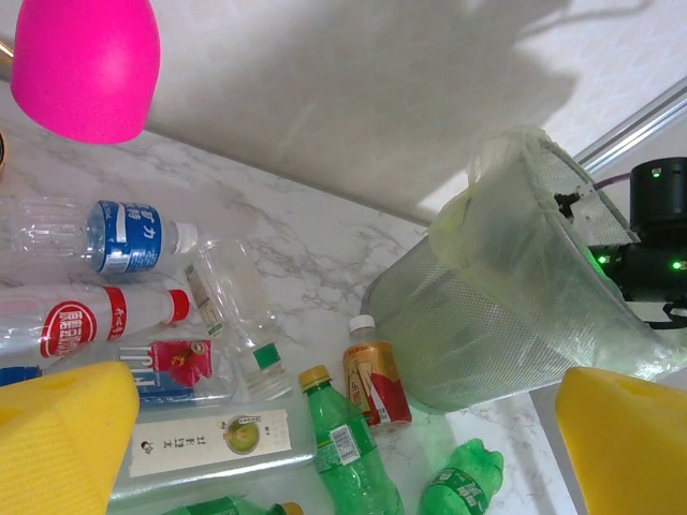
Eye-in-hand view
How far should the end effector advance along its axis to be level with the bin seen at (505, 311)? In millimeters, please. Leave out the unit.
252
Gripper needs to go left or right to reach the bin seen at (505, 311)?
right
The green bottle seen at (344, 451): how far above or below the gripper axis, as the wrist camera sees it? In millimeters, please. Leave out the unit. Use signs: + is down.
266
how far do I still have to push forward to be even with the green bottle seen at (344, 451)
In millimeters, please. Leave out the unit.
173
How big is the sideways gap from the hand to the green bottle seen at (344, 451), and which way? In millimeters, please. Leave out the unit. Use signs: + is right.
-2
